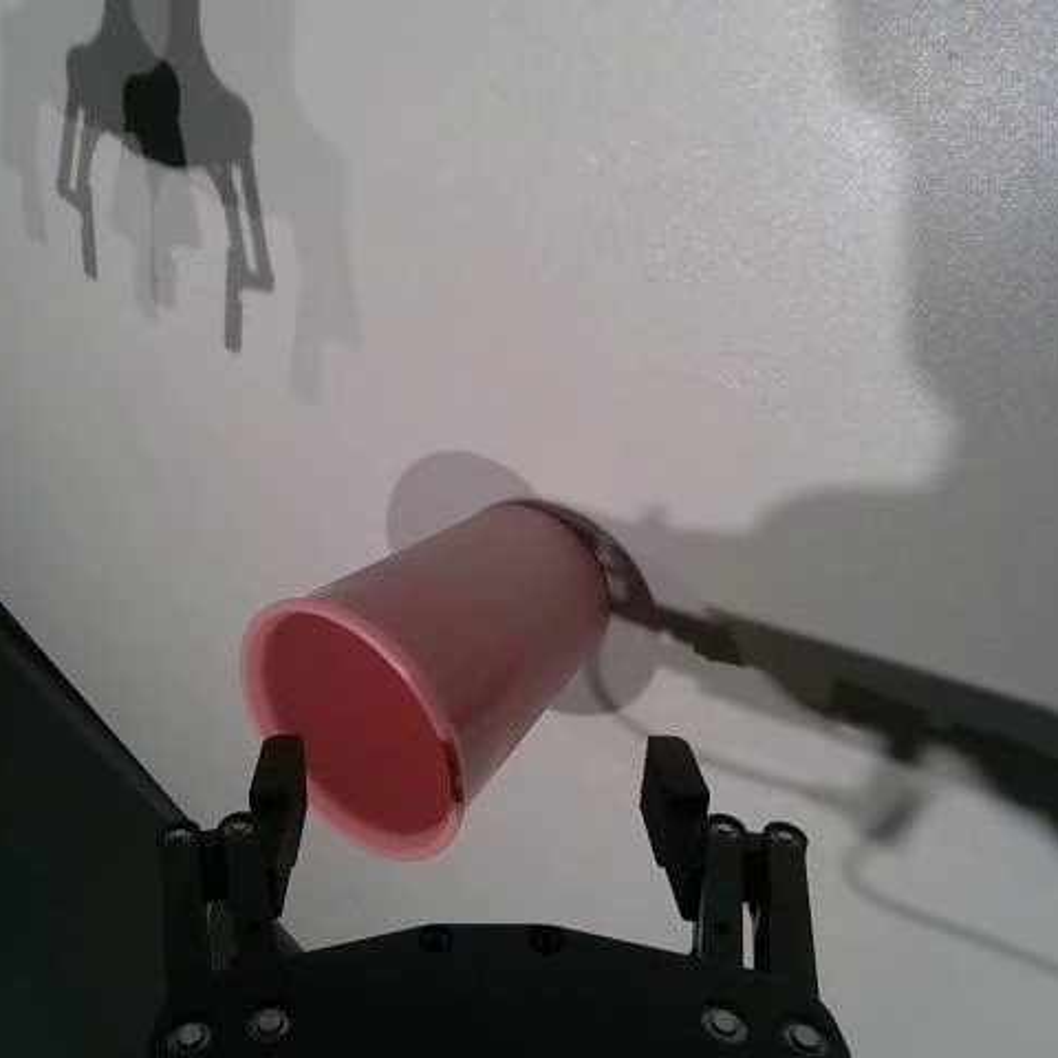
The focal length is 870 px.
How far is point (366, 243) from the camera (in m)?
0.248
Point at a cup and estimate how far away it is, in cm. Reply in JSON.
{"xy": [415, 671], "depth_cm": 17.2}
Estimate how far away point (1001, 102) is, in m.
0.148
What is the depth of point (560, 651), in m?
0.213
